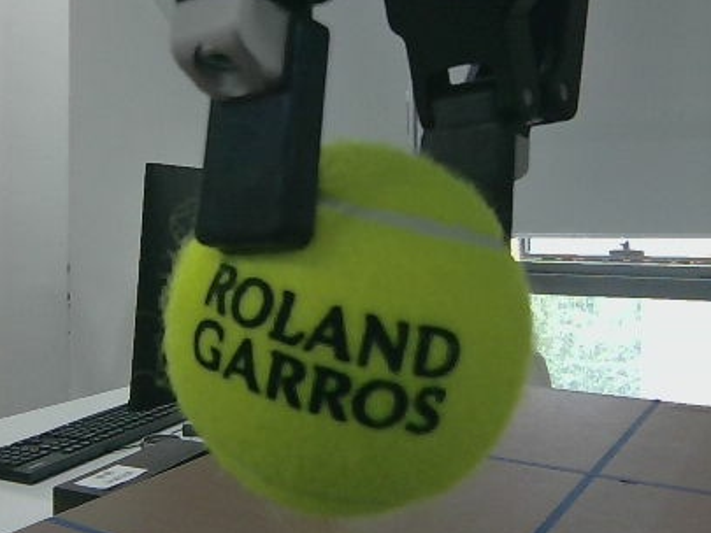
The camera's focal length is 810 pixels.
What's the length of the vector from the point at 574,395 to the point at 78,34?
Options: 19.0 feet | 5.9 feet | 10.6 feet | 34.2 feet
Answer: 5.9 feet
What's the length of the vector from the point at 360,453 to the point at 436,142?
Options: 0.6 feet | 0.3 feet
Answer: 0.3 feet
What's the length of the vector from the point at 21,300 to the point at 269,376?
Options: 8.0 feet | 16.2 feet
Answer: 8.0 feet
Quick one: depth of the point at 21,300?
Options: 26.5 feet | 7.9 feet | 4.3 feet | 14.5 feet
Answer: 7.9 feet
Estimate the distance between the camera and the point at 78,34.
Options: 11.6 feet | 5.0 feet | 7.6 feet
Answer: 7.6 feet
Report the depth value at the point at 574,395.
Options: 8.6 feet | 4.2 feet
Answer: 4.2 feet
